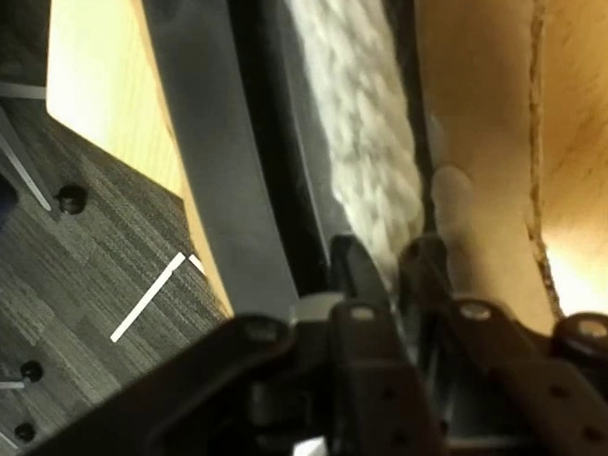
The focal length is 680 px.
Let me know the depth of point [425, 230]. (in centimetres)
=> 16.1cm.
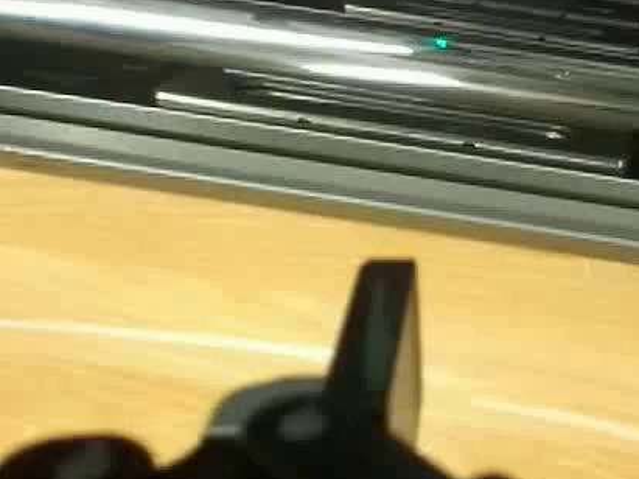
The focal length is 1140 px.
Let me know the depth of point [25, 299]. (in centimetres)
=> 47.4cm.
